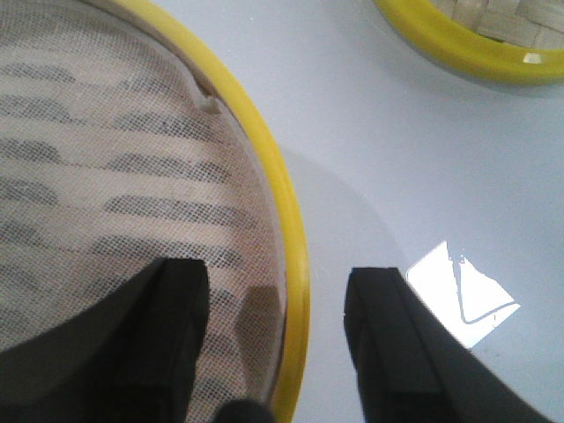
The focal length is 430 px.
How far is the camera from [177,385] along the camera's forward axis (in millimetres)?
78

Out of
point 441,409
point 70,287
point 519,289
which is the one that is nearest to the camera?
point 441,409

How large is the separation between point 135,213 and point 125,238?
0.010 metres

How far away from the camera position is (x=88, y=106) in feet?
0.562

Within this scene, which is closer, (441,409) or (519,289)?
(441,409)

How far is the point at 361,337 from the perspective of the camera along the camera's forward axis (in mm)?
96

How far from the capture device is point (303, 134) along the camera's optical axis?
0.249m

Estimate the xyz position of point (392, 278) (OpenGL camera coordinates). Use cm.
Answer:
(2.7, -2.1, -10.7)

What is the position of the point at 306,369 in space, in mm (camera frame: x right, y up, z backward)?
(13, -96, -235)

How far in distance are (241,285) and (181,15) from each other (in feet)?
0.556

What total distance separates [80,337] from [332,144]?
192mm

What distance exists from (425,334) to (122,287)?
6.4 cm

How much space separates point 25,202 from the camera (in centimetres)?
16.9

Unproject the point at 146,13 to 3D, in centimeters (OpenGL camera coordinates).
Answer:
(-4.9, 6.4, -15.7)

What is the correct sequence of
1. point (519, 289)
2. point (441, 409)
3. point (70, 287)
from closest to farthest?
1. point (441, 409)
2. point (70, 287)
3. point (519, 289)

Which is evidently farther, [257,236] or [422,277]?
[422,277]

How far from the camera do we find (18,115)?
0.170m

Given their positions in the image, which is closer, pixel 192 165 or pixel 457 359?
pixel 457 359

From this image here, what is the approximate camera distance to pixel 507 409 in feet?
0.218

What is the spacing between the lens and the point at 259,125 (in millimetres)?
165

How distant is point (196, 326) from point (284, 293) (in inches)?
2.65

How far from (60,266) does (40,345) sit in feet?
0.337

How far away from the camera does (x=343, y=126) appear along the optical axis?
25.0 centimetres
